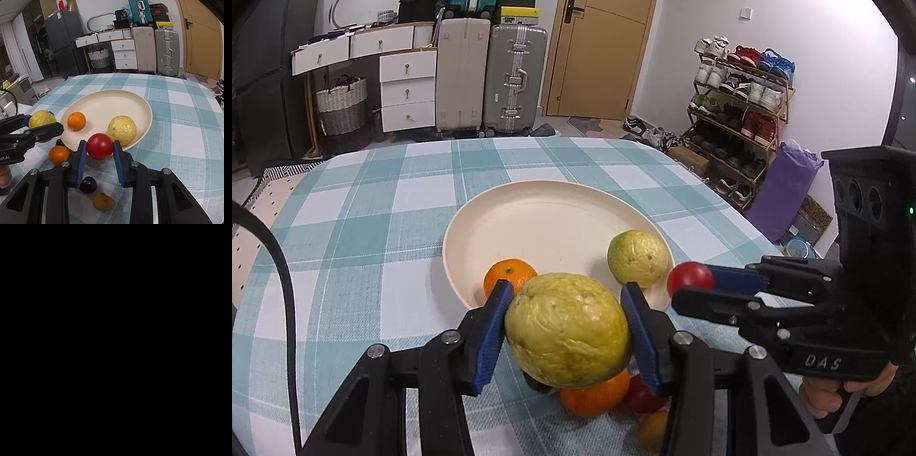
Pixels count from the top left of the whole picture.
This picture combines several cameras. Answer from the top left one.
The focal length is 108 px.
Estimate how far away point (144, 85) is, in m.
0.35
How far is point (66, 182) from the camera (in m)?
0.06
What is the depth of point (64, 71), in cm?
225.2
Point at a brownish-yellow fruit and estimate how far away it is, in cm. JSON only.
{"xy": [103, 201], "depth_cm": 10.4}
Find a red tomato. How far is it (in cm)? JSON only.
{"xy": [100, 147], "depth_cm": 11.1}
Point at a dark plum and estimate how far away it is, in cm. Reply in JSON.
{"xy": [88, 184], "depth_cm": 13.0}
